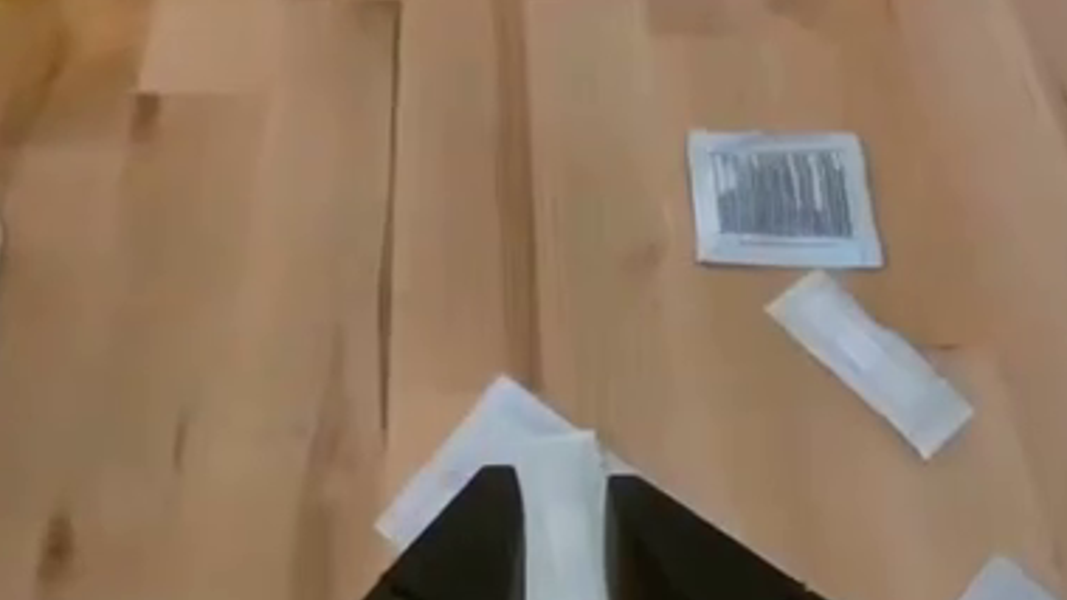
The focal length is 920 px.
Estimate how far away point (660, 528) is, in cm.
8.9
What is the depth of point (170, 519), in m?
0.236
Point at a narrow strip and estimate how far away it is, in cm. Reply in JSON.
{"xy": [868, 364], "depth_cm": 25.9}
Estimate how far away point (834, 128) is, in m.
0.300
